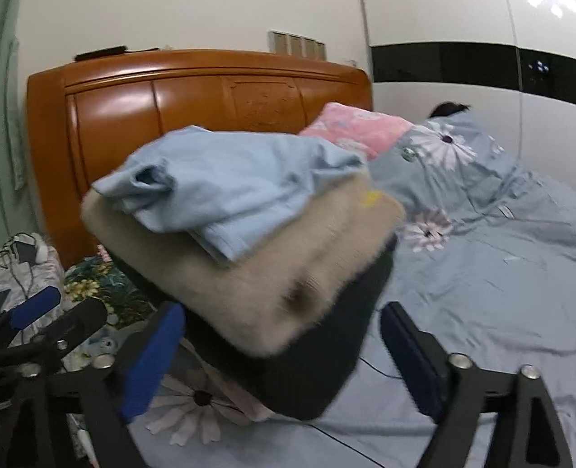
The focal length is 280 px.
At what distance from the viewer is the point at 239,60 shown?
87.9 cm

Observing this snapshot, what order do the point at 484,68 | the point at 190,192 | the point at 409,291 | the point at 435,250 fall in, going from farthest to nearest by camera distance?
the point at 484,68 → the point at 435,250 → the point at 409,291 → the point at 190,192

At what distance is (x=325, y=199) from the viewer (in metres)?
0.20

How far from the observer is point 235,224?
158 mm

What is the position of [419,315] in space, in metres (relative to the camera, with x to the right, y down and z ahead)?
(0.213, 0.131, 0.398)

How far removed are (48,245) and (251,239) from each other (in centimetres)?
74.6

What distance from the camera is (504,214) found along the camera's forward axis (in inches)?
23.69

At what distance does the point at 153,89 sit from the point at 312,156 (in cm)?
74.0

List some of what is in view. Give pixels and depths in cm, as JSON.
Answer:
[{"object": "pink blanket", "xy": [362, 131], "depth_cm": 65.2}, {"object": "orange wooden headboard", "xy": [190, 100], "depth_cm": 76.6}, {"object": "grey-blue flowered bed cover", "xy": [507, 303], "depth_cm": 36.8}, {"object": "light blue garment", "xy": [227, 185], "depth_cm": 16.4}]

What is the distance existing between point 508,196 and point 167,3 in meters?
1.34

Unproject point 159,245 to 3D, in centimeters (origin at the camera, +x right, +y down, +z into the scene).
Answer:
(-9.1, 0.8, 18.2)

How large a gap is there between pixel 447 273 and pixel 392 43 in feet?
5.68

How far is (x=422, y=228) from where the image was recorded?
581 millimetres

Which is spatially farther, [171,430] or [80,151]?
[80,151]

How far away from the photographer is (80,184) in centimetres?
60.0

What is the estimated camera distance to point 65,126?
539mm

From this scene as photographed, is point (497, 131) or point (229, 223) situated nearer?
point (229, 223)

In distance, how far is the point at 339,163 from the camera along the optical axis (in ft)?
0.69
